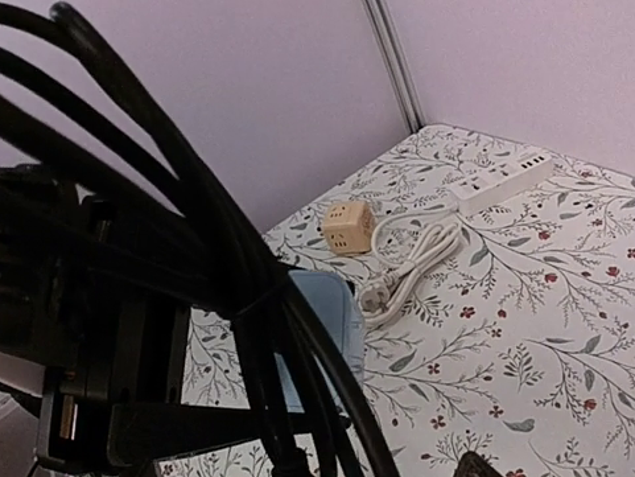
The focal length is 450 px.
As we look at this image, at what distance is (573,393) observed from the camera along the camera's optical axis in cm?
34.6

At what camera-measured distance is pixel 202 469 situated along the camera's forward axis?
1.407 feet

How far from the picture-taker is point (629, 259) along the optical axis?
427 mm

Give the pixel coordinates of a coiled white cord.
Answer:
[411, 271]

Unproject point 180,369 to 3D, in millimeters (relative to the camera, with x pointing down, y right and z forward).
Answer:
(56, -59, 183)

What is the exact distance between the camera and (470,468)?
0.273 ft

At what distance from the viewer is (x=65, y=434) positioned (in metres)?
0.12

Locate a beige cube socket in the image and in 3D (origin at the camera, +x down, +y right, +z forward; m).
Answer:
(345, 227), at (-0.014, 0.037, 0.598)

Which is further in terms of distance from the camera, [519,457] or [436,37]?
[436,37]

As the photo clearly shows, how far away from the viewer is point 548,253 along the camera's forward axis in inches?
19.29

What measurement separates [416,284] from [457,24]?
429 millimetres

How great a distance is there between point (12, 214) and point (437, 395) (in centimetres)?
41.1

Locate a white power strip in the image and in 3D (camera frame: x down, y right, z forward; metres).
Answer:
(507, 181), at (-0.079, 0.263, 0.582)

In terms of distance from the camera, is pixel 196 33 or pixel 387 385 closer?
pixel 387 385

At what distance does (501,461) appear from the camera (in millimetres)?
328

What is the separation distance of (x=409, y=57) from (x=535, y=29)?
30.5 cm

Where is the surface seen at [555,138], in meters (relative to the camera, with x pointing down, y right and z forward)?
(-0.155, 0.367, 0.619)

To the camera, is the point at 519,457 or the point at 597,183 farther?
the point at 597,183

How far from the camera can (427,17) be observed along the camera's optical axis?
2.283ft

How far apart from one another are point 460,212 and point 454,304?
16.6 cm
